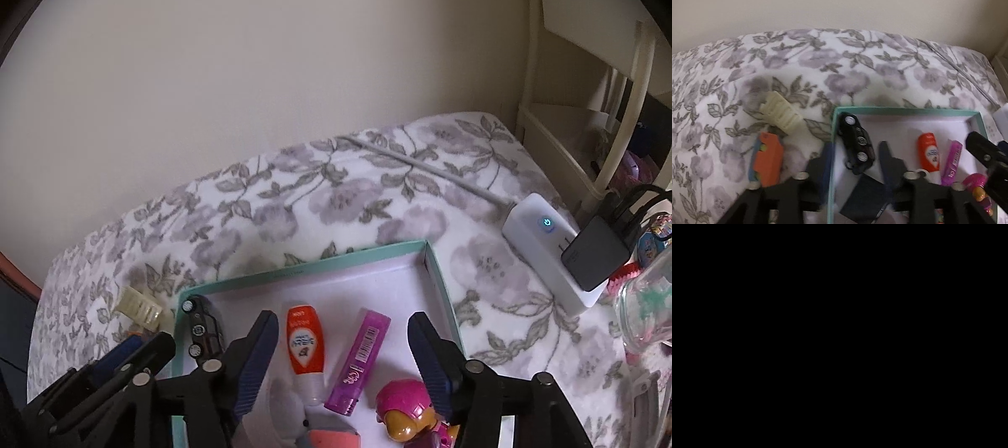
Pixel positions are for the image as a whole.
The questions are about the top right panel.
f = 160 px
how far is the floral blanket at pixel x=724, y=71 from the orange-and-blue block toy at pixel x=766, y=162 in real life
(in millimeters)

It comes to 244 millimeters.

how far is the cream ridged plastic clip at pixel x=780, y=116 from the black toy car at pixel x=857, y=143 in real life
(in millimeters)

It comes to 95 millimeters.

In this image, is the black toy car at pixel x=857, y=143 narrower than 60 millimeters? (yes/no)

yes

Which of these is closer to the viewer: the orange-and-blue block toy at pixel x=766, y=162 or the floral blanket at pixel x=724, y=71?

Looks like the orange-and-blue block toy.

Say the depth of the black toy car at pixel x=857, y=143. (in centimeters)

The depth is 17.0 centimeters.

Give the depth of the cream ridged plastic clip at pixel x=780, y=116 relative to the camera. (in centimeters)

The depth is 17.8 centimeters.

